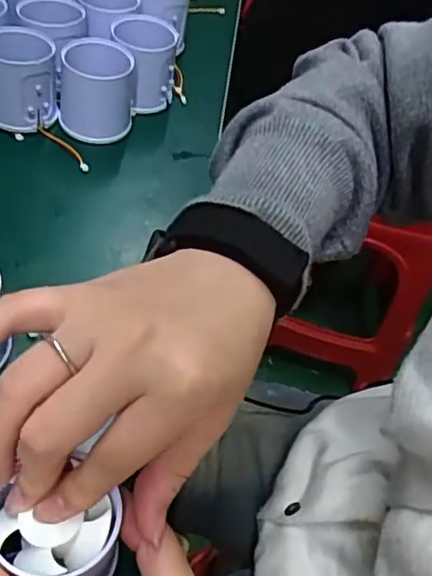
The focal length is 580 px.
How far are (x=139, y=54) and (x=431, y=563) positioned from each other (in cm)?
38.5

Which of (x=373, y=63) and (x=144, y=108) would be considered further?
(x=144, y=108)

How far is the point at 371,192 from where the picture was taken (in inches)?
12.39

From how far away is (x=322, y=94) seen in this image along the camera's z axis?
319 millimetres

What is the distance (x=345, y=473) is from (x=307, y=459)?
0.042m

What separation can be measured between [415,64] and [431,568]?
23.7 cm

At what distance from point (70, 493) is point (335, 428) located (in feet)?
0.977

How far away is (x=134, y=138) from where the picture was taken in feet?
1.516

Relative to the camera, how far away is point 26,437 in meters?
0.184

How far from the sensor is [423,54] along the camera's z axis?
0.308 m

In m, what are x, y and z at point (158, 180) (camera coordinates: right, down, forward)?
(-0.042, -0.077, 0.432)

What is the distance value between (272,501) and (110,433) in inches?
10.49

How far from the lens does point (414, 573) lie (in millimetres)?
239

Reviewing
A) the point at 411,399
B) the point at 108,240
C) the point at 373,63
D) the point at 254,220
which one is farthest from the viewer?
the point at 108,240

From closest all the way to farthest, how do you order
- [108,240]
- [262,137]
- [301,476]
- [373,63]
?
[262,137]
[373,63]
[108,240]
[301,476]

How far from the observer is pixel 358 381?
122.8 centimetres

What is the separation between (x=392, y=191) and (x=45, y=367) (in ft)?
0.784

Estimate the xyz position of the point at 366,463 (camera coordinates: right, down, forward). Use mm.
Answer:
(103, 121, 399)

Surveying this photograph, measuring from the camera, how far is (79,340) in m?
0.195

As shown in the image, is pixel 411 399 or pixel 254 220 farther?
pixel 411 399

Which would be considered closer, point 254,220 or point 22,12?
point 254,220

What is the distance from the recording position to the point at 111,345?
193 millimetres

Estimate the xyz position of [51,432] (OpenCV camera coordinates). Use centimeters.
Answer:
(-5.4, 4.7, 18.4)
